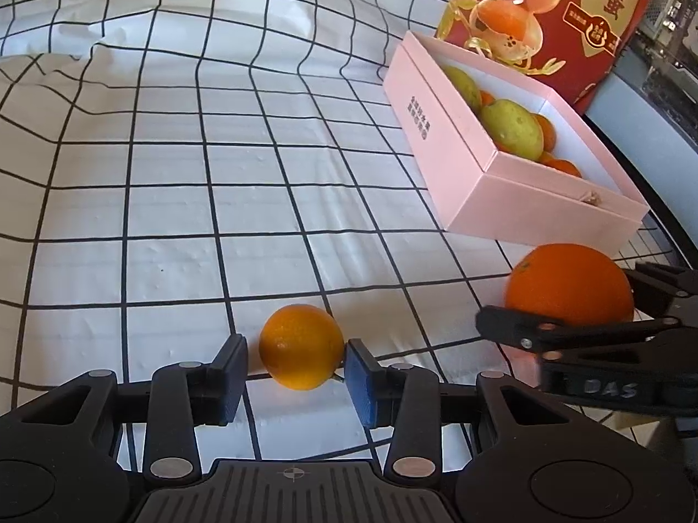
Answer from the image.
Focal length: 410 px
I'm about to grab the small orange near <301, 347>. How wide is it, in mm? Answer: 32 mm.
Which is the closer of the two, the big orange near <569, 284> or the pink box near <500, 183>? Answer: The big orange.
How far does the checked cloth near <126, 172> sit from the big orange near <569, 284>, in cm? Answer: 25.0 cm.
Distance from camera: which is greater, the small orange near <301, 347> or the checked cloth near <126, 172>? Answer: The checked cloth.
